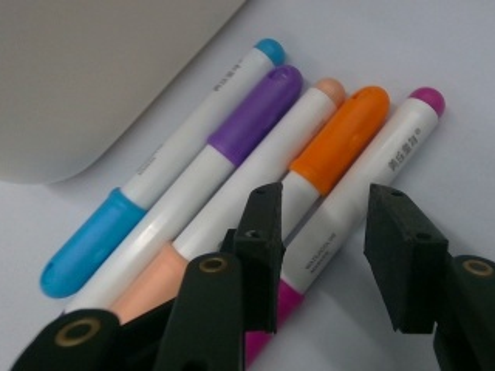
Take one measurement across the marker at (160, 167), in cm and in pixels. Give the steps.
Real span ≈ 13.5 cm
Opposite edges: (47, 294), (274, 40)
Apparent span = sqrt((274 - 47)^2 + (294 - 40)^2) = 341 px
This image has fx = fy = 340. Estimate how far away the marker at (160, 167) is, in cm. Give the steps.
Depth = focal length * real span / apparent span = 340 * 13.5 / 341 = 13.5 cm
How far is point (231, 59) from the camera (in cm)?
16.0
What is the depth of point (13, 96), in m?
0.103
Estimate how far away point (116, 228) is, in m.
0.129
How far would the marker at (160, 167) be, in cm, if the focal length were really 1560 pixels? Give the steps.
Depth = focal length * real span / apparent span = 1560 * 13.5 / 341 = 61.8 cm
